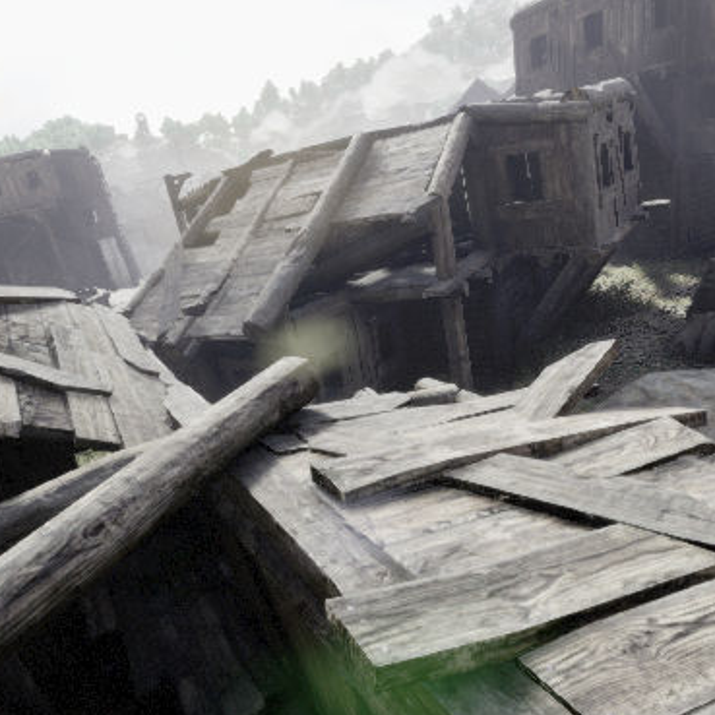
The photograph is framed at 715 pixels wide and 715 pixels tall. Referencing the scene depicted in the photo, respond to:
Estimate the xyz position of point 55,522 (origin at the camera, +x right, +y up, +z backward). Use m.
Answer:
(-1.72, -0.94, -3.36)

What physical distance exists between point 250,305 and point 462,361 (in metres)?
4.55

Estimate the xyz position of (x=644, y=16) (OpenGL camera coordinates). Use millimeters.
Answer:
(8387, 9876, -19973)

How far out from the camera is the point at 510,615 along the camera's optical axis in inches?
96.1

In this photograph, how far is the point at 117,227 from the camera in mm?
42119

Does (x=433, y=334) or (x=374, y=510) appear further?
(x=433, y=334)

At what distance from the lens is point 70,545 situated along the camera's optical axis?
3238 millimetres

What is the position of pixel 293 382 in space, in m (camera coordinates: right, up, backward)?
(-0.54, -0.23, -5.16)

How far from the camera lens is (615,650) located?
2.32 m

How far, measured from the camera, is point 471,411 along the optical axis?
537 cm

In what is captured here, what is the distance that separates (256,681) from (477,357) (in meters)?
10.6

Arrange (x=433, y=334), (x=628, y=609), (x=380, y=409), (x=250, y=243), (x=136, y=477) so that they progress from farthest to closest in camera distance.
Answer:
(x=433, y=334) → (x=250, y=243) → (x=380, y=409) → (x=136, y=477) → (x=628, y=609)

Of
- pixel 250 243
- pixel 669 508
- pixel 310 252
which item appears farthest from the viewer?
pixel 250 243

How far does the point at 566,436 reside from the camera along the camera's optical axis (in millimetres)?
4442

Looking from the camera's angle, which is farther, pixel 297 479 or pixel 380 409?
pixel 380 409

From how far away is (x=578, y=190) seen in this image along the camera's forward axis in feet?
43.5

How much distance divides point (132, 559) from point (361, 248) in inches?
303

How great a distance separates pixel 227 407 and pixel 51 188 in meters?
39.5

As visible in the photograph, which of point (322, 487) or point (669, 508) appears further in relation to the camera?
point (322, 487)

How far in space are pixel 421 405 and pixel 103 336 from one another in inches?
170

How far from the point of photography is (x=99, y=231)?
137ft

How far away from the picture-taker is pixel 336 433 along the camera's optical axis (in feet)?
15.9

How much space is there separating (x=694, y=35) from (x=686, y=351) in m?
11.9
